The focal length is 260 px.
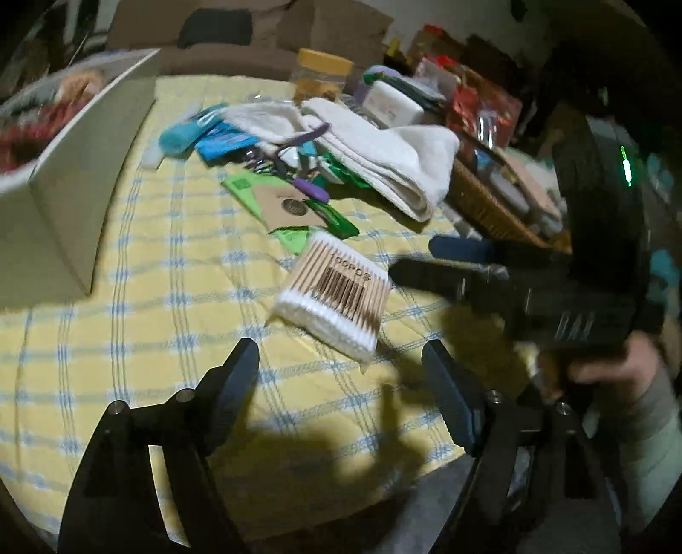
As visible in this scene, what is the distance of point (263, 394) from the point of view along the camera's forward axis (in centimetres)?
13.5

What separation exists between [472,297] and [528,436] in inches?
2.61

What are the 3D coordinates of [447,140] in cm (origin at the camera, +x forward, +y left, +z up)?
(29.5, -14.3, 17.8)

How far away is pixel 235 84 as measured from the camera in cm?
42.9

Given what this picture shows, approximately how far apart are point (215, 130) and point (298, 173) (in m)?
0.136

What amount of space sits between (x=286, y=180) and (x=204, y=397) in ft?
0.764

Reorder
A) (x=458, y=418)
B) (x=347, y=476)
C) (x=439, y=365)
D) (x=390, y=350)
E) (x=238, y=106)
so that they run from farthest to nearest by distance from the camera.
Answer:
1. (x=238, y=106)
2. (x=390, y=350)
3. (x=347, y=476)
4. (x=439, y=365)
5. (x=458, y=418)

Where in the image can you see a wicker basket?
(490, 205)

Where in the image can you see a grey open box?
(73, 171)

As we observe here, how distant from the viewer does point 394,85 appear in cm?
44.9

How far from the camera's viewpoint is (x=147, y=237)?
0.164 meters

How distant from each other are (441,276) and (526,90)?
3.166m

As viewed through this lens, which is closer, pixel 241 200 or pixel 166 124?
pixel 241 200

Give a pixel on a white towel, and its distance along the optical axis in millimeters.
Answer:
(384, 149), 314 millimeters

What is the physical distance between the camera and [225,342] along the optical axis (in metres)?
0.146

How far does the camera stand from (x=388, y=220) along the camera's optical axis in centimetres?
28.0

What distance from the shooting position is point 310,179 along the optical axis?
0.268 meters

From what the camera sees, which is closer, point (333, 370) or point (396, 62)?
point (333, 370)

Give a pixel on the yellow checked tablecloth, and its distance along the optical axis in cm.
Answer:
(171, 273), 15.7 cm

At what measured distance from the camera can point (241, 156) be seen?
26.5 cm

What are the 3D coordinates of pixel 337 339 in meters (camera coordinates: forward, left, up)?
(0.161, 0.001, -0.040)
